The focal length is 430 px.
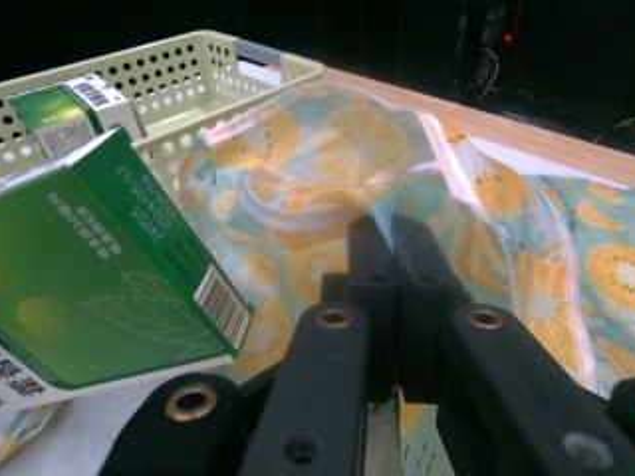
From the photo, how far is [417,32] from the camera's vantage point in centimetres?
141.6

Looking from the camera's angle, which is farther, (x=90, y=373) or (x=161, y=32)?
(x=161, y=32)

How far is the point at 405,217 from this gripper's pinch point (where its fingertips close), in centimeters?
1.3

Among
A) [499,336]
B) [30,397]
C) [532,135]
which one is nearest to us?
[499,336]

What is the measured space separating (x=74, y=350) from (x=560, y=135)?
49.2cm

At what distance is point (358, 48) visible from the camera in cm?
154.1

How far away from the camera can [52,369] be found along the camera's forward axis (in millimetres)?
189

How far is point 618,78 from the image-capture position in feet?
4.689

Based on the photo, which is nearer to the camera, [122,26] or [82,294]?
[82,294]

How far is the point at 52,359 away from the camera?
0.185 m

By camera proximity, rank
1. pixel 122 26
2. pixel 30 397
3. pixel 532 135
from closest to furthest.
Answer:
pixel 30 397 < pixel 532 135 < pixel 122 26

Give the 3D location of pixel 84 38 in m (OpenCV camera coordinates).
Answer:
(-0.519, -0.447, 1.001)

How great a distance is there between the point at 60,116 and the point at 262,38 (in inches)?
48.42

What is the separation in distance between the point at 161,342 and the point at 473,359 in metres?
0.142

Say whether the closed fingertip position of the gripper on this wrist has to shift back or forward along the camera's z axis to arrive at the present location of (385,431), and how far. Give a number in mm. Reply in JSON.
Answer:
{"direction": "back", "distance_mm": 30}

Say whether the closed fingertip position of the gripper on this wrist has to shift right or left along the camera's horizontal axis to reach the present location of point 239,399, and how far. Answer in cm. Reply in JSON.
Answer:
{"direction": "left", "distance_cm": 2.8}

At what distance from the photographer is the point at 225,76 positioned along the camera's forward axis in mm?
502

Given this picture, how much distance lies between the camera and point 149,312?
0.165 metres

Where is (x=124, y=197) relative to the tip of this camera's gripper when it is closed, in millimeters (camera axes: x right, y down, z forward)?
(-80, -20, 32)

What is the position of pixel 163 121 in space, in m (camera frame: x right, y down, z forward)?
(-0.175, -0.133, 0.508)

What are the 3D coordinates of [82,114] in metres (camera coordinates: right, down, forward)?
(-0.183, -0.097, 0.350)

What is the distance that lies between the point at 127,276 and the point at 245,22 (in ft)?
4.615

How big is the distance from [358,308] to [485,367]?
0.92 inches

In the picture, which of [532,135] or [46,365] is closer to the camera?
[46,365]

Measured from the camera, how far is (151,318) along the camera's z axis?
0.166 meters

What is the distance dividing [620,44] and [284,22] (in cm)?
115.0

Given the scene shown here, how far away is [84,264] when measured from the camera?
0.505ft
